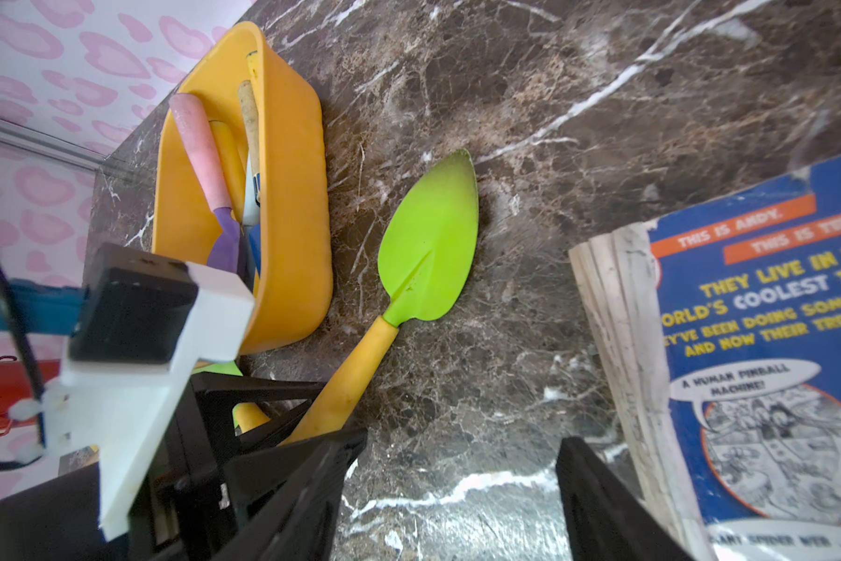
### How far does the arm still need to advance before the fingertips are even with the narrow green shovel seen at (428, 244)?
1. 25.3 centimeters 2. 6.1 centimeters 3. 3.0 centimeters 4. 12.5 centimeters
4

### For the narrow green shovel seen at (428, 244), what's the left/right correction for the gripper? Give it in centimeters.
1.2 centimeters to the left

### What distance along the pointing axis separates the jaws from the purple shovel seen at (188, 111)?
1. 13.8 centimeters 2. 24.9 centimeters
2

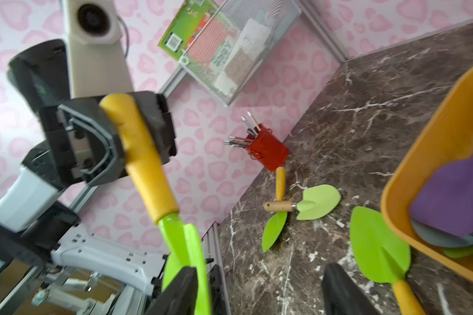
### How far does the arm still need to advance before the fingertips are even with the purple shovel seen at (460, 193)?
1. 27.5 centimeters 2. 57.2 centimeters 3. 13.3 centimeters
3

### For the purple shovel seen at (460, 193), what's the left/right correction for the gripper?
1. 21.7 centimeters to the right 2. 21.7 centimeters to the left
1

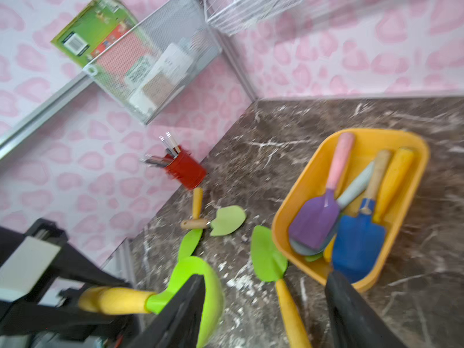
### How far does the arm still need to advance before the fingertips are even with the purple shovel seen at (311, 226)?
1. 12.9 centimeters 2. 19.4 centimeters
2

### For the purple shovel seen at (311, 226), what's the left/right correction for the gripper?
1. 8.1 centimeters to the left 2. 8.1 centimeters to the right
2

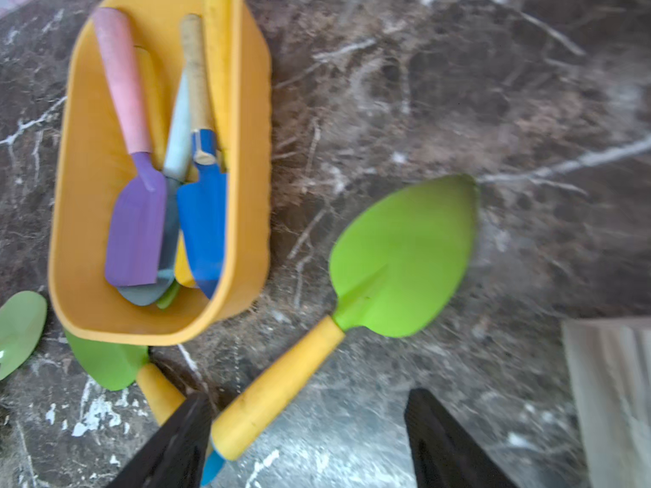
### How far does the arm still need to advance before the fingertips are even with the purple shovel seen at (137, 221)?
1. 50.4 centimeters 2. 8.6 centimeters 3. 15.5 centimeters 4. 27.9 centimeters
3

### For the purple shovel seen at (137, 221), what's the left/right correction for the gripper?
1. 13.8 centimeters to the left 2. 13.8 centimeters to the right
1

